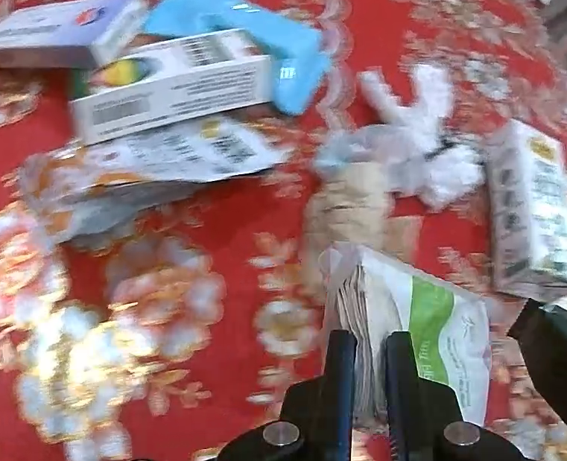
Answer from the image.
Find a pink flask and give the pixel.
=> The camera can't see the pink flask from here.
How far is the spot at 118,282 from where the picture was taken? Tell me briefly.
=> It's roughly 8.2 in from the lens.
Is the red tablecloth at pixel 0,345 or the spot at 375,353 the nearer one? Tell me briefly.
=> The spot at 375,353 is the nearer one.
